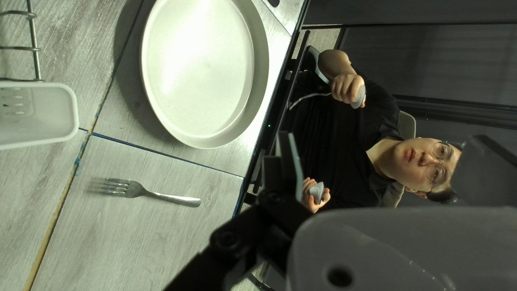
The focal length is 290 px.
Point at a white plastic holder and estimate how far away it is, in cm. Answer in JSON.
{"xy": [38, 114], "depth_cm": 27.4}
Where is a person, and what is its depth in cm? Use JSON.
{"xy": [350, 135], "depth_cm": 86.2}
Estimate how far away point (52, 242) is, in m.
0.33
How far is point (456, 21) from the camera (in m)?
1.23
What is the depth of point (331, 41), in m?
2.51
